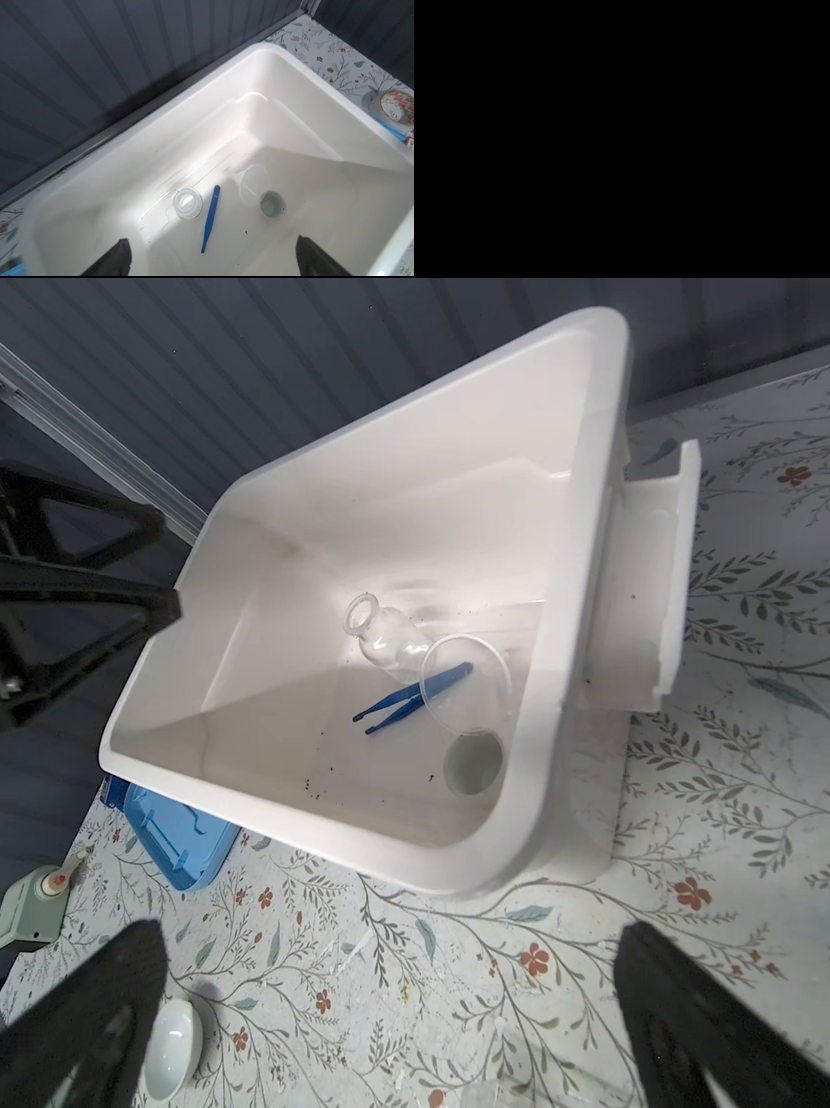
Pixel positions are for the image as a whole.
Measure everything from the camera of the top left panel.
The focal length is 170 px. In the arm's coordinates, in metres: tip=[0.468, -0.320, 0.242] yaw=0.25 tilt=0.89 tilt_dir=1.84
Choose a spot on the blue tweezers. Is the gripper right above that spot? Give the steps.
Blue tweezers: pixel (210, 219)
Where the gripper would land: (214, 237)
Gap right in the picture ≈ -0.009 m
Gap up in the picture ≈ 0.027 m
Picture right, in the arm's axes = (cos(yaw), sin(yaw)) = (cos(0.25), sin(0.25)) = (0.969, 0.247)
Picture up, in the arm's axes = (-sin(yaw), cos(yaw)) = (-0.247, 0.969)
Move = gap right * picture right + gap up * picture up = -0.009 * (0.969, 0.247) + 0.027 * (-0.247, 0.969) = (-0.015, 0.024) m
Target = tip + move = (0.468, -0.320) + (-0.015, 0.024) = (0.453, -0.296) m
Distance to move = sqrt((-0.015)^2 + 0.024^2) = 0.028 m
Lined up (within 0.02 m)? 0.028 >= 0.02, so no
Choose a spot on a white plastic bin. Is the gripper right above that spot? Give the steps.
White plastic bin: pixel (233, 85)
Where the gripper would land: (214, 237)
Gap right in the picture ≈ 0.027 m
Gap up in the picture ≈ 0.180 m
Picture right, in the arm's axes = (cos(yaw), sin(yaw)) = (cos(0.25), sin(0.25)) = (0.969, 0.247)
Picture up, in the arm's axes = (-sin(yaw), cos(yaw)) = (-0.247, 0.969)
Move = gap right * picture right + gap up * picture up = 0.027 * (0.969, 0.247) + 0.180 * (-0.247, 0.969) = (-0.018, 0.181) m
Target = tip + move = (0.468, -0.320) + (-0.018, 0.181) = (0.450, -0.139) m
Distance to move = sqrt((-0.018)^2 + 0.181^2) = 0.182 m
Lined up (within 0.02 m)? 0.182 >= 0.02, so no
